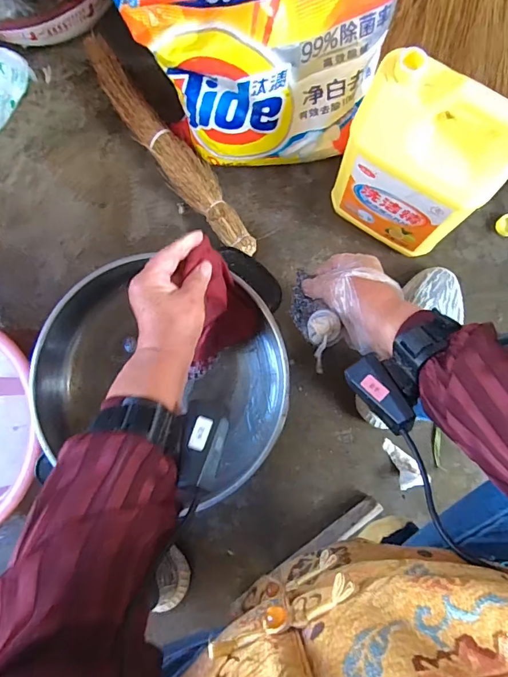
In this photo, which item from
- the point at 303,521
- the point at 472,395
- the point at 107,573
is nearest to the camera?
the point at 107,573

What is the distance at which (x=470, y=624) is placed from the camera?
6.40 inches

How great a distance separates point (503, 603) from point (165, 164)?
657 mm

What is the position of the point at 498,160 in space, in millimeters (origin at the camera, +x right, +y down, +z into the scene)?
(251, -183, 434)

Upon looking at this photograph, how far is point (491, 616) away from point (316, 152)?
59.8cm

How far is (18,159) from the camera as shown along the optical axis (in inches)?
28.59

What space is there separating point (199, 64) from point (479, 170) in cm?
34.1

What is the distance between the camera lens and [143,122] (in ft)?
2.159

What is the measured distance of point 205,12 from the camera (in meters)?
0.469

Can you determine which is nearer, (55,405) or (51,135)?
(55,405)

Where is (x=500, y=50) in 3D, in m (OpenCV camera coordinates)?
(0.327, -0.382, 0.560)

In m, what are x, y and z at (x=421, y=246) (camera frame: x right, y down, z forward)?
(0.240, -0.132, 0.606)

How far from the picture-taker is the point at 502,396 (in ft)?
0.933

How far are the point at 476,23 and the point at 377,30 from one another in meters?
0.173

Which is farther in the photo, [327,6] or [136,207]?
[136,207]

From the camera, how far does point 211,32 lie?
1.563 feet

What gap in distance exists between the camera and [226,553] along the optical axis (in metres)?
0.639

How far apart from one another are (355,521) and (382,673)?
0.472m

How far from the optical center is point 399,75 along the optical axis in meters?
0.427

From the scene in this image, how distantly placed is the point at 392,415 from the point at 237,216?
423 millimetres

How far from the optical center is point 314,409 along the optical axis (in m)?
0.651

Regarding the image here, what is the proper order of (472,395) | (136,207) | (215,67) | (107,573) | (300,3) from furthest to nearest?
(136,207) → (215,67) → (300,3) → (472,395) → (107,573)

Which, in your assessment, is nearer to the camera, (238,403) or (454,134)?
(454,134)
